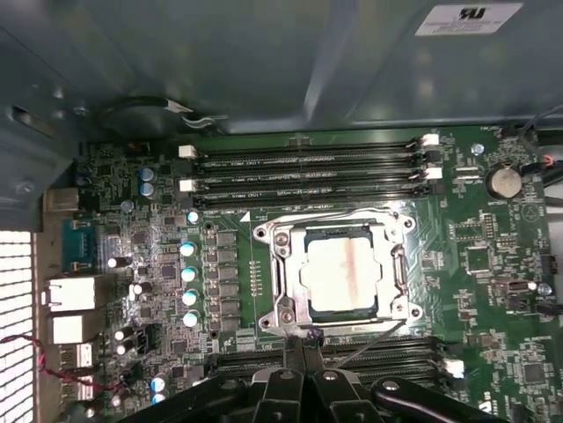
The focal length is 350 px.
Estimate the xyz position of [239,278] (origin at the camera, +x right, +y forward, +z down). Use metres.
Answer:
(-0.025, 0.218, 0.039)

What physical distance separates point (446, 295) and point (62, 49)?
23.9 centimetres

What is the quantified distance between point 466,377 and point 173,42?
248 millimetres

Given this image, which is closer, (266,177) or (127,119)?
(127,119)

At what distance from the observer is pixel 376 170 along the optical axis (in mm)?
226

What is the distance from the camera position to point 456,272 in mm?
225

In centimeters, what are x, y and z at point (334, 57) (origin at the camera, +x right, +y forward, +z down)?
(2.2, 14.4, -6.5)

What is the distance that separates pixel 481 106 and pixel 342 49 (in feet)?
0.384

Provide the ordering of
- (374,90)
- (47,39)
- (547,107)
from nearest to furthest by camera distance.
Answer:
(47,39), (374,90), (547,107)

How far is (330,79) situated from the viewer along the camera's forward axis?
0.163m

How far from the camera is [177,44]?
0.425 feet

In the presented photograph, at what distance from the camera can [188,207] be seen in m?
0.202

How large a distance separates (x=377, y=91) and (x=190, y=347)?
0.182 meters

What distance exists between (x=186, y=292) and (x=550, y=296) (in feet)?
0.768

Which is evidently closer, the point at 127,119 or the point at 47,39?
the point at 47,39

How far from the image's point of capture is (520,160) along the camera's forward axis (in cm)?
23.4

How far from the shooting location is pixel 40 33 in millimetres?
115

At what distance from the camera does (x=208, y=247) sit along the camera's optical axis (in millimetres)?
218

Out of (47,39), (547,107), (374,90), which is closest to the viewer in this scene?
(47,39)

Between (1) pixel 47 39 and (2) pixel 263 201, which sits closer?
(1) pixel 47 39

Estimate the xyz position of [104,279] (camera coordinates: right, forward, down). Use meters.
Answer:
(-0.102, 0.200, 0.037)

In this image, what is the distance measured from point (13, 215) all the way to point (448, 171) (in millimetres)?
250

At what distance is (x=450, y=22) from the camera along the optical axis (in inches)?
4.76
